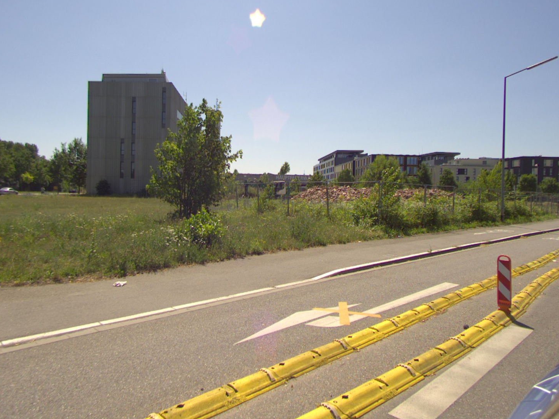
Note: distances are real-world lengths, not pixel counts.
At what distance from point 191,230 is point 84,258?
2784mm

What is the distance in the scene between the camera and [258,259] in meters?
8.66

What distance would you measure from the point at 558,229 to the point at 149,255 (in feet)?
75.1

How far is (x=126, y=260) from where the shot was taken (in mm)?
6863

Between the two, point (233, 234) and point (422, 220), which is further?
point (422, 220)

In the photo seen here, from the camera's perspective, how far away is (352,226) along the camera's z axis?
14024 millimetres

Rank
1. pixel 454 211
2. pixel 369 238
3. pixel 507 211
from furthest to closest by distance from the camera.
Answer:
1. pixel 507 211
2. pixel 454 211
3. pixel 369 238

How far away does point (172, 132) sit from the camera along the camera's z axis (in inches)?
644

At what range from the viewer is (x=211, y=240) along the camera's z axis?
8.84 m

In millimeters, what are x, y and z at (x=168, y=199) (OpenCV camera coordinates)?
(-4529, -386, 15241)

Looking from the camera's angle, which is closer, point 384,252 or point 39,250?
point 39,250

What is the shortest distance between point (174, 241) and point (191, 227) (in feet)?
2.99

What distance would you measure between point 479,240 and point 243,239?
9.48 meters

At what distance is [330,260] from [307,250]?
1427 millimetres

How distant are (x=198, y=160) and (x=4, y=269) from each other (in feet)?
35.5

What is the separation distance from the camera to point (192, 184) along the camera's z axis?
51.7ft

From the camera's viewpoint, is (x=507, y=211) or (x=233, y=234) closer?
(x=233, y=234)

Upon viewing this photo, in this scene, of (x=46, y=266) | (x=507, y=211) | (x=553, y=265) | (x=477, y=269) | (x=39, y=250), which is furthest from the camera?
(x=507, y=211)

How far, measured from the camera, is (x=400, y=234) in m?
14.6

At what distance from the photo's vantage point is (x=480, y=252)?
1161 centimetres

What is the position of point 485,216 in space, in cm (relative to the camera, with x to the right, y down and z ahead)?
(1106, 34, 2221)

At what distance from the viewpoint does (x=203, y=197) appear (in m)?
16.1

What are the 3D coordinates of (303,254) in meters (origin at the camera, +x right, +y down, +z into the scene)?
(0.55, 1.05, 9.47)
